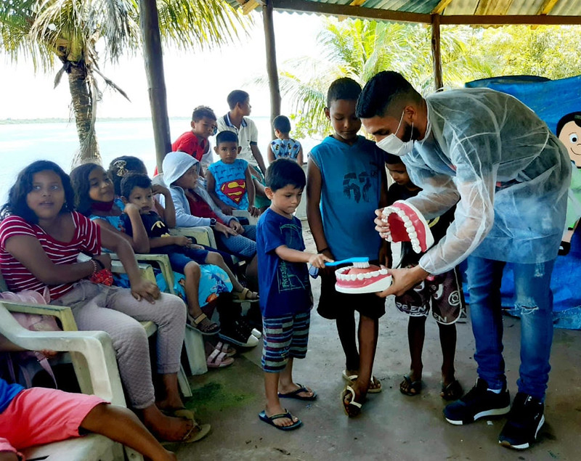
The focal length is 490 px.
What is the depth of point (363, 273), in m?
1.85
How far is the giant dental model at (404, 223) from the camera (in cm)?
185.9
